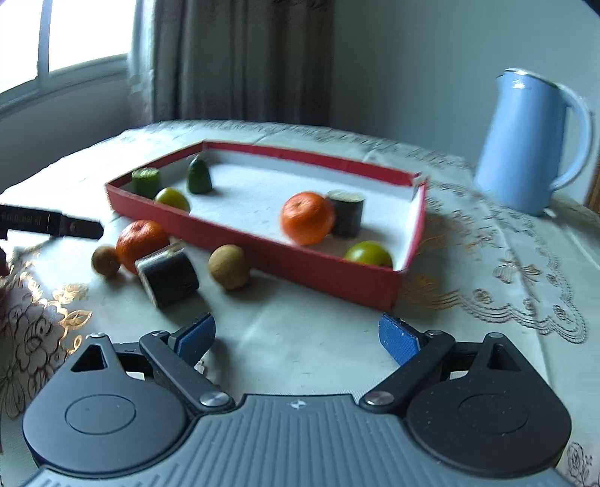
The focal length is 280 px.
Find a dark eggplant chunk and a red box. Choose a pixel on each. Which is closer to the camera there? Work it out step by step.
Dark eggplant chunk: pixel (346, 212), depth: about 23.3 cm
Red box: pixel (263, 255), depth: about 18.9 cm
Compare the depths: 18.9 < 23.3
Closer: red box
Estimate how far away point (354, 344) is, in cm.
15.5
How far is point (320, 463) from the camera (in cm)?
3.9
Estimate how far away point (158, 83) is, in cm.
71.4
